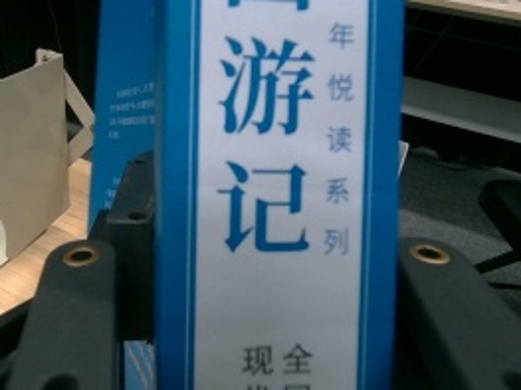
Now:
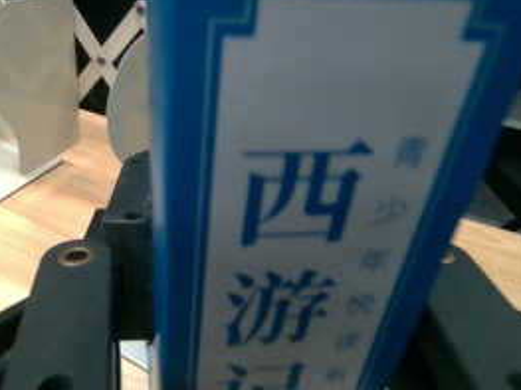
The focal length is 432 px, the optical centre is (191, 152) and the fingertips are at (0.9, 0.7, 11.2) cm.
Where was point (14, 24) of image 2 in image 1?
[6, 97]
